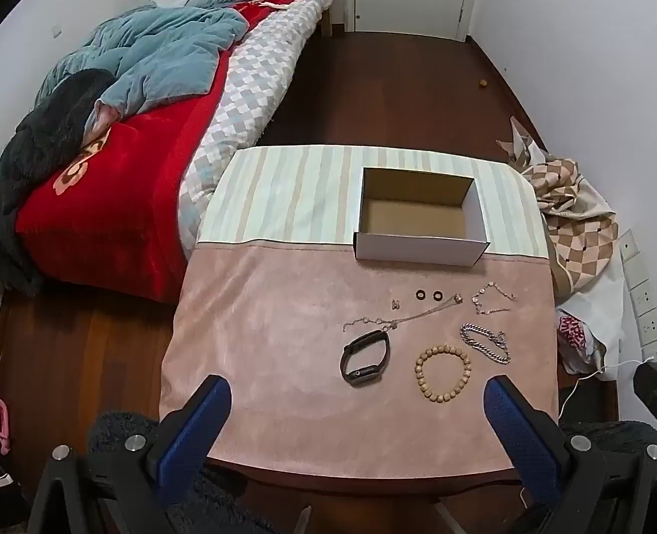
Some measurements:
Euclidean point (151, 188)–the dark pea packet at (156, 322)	No dark pea packet visible.
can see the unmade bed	Yes.
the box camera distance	39 cm.
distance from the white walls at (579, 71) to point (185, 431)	141 cm.
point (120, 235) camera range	52 cm.
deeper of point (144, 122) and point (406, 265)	Point (144, 122).
